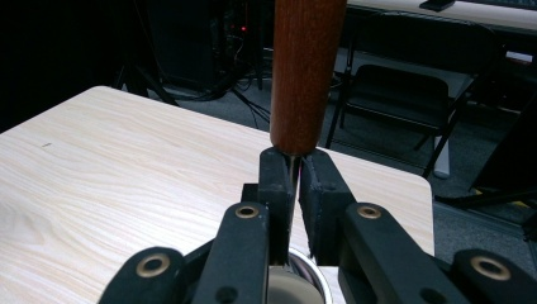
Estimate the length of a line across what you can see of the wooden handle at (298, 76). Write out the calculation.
Physical span: about 1.7 cm
Edge pixels: (272, 75), (330, 78)
Apparent span = sqrt((330 - 272)^2 + (78 - 75)^2) = 58 px
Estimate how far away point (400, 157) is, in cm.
145.0
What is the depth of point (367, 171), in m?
0.496
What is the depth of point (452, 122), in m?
1.034
